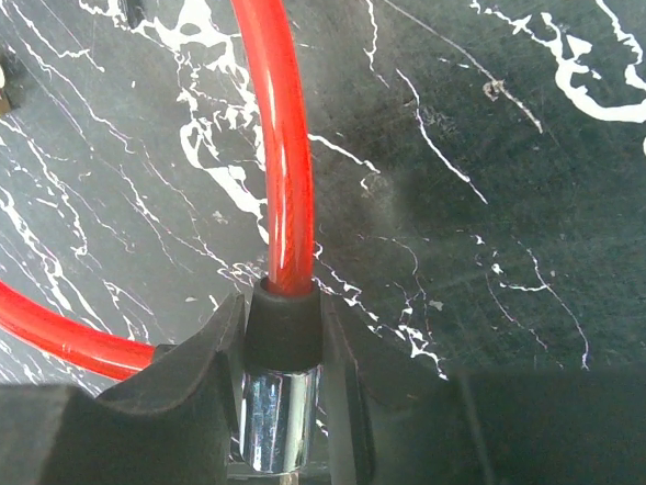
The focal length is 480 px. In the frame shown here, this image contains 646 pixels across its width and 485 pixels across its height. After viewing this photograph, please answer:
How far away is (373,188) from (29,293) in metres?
0.322

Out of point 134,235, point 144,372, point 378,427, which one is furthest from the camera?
point 134,235

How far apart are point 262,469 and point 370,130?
0.117 meters

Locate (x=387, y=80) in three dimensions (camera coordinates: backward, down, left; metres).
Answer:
(-0.156, -0.053, -0.021)

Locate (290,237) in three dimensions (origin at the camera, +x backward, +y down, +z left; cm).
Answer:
(-12.7, -0.1, 0.9)

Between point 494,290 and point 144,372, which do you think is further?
point 494,290

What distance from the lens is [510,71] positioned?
0.462ft

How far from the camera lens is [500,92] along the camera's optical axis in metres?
0.145

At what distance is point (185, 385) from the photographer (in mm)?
76

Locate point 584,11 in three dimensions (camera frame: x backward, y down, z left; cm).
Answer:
(-12.6, -6.0, -6.7)

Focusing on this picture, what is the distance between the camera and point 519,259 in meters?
0.173

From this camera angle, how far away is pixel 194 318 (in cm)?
28.3

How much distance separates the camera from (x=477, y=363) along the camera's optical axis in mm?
209

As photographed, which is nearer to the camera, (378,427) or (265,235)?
(378,427)

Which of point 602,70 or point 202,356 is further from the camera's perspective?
point 602,70

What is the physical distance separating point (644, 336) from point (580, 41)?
0.103 meters

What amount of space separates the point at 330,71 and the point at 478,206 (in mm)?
69

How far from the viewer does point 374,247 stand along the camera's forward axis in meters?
0.197

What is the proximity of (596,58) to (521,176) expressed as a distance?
0.127ft

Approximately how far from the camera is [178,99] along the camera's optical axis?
0.196 metres

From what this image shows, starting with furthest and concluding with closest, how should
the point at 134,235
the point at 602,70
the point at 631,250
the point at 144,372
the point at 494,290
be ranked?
the point at 134,235, the point at 494,290, the point at 631,250, the point at 602,70, the point at 144,372

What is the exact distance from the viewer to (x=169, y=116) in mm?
203

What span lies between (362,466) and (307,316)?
0.068 m
